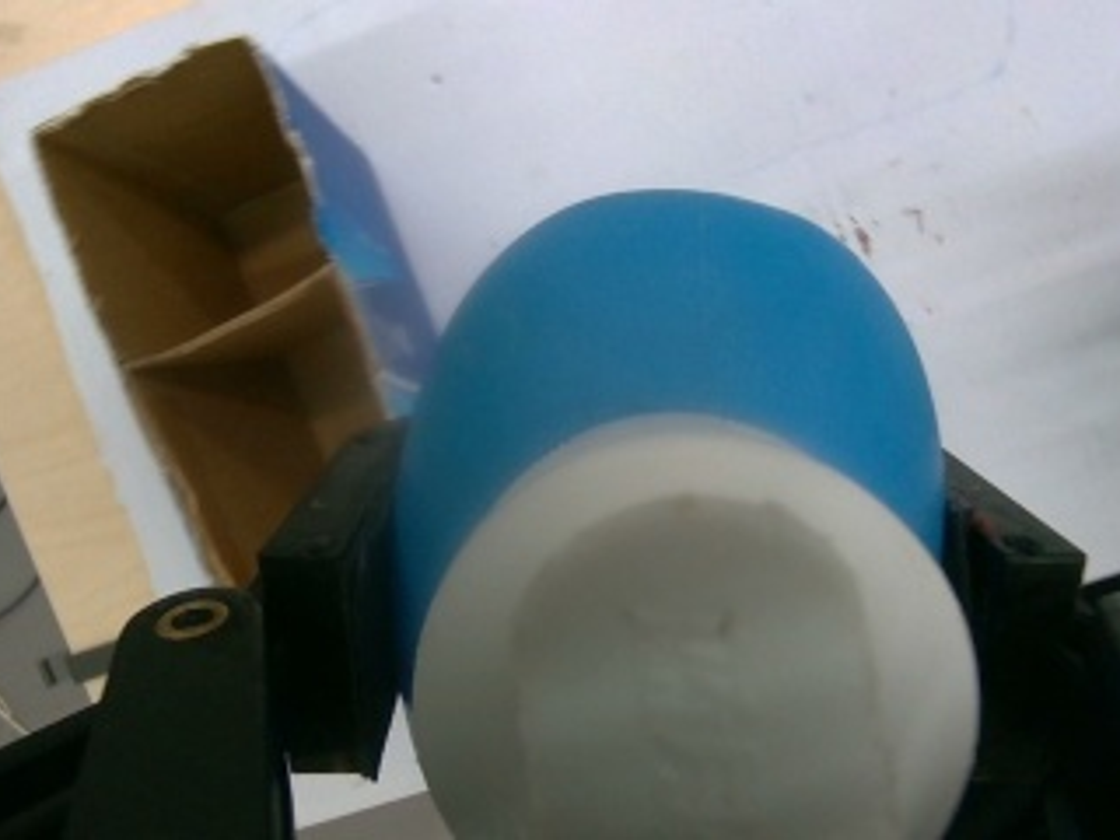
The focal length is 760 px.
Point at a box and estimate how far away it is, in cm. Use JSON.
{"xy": [173, 166], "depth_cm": 37.4}
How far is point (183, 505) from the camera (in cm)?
31.0
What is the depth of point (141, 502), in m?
0.488
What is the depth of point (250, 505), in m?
0.361
